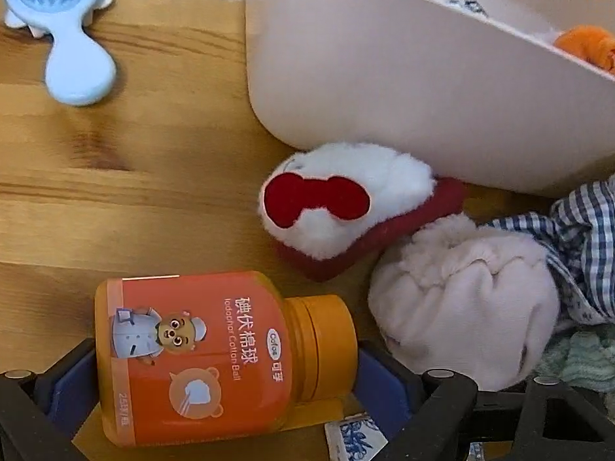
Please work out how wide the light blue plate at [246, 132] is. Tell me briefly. I'd need a view that shows the light blue plate, and this one doesn't.
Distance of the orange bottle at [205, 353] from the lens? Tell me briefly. Estimated at 12.7 cm.
